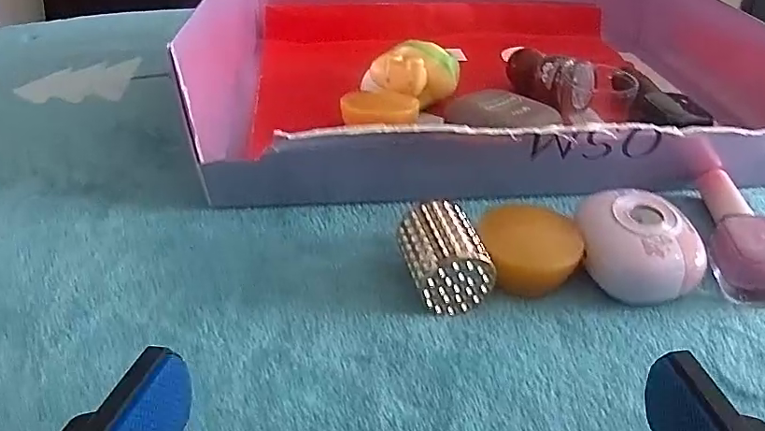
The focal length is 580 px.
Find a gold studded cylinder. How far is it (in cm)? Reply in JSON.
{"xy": [446, 258], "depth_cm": 17.2}
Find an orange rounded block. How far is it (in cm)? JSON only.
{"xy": [530, 249], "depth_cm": 18.7}
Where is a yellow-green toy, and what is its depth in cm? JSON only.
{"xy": [411, 71], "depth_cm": 28.4}
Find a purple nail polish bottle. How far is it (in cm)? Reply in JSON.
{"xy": [757, 244], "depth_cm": 19.1}
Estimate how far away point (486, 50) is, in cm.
39.5
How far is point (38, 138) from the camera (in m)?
0.266
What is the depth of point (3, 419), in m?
0.126
